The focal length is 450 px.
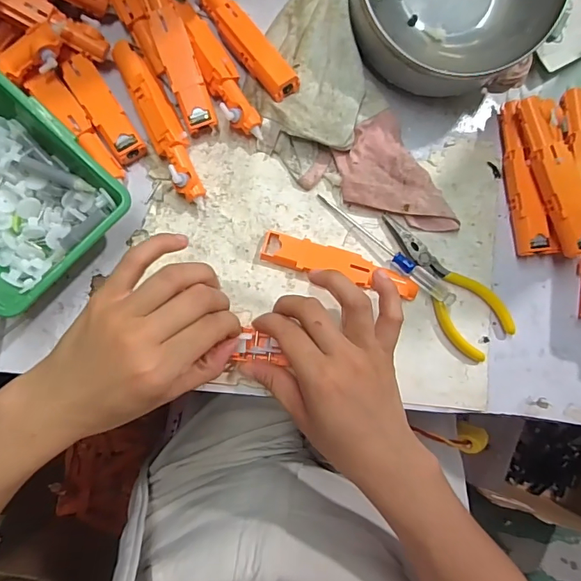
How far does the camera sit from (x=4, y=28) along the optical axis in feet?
1.07

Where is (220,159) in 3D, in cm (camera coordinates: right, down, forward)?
(-5.4, -10.1, 34.3)

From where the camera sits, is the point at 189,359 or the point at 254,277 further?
the point at 254,277

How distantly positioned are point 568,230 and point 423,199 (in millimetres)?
104

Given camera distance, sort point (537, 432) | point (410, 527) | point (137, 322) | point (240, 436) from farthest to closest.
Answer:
1. point (537, 432)
2. point (240, 436)
3. point (410, 527)
4. point (137, 322)

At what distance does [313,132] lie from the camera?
12.92 inches

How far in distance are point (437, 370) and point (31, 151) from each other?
32.7 centimetres

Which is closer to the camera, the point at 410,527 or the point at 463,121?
the point at 410,527

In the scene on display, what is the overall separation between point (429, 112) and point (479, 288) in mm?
147

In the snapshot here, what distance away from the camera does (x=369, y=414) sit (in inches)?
10.58

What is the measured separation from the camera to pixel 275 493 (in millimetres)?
378

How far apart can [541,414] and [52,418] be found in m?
0.34

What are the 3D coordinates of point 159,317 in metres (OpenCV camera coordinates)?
(-0.071, 0.015, 0.241)

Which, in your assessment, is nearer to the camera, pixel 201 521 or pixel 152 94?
pixel 152 94

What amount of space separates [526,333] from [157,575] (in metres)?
0.34

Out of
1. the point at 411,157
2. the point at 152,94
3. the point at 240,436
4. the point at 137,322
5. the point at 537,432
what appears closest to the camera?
the point at 137,322

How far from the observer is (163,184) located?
33.5 cm

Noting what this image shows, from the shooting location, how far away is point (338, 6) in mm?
331

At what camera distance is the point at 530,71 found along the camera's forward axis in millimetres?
371

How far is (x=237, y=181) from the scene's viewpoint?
0.34 m

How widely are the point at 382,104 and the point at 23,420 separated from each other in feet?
1.04

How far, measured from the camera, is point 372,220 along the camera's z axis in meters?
0.35

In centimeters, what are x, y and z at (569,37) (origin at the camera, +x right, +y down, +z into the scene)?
(22.5, -20.4, 36.1)
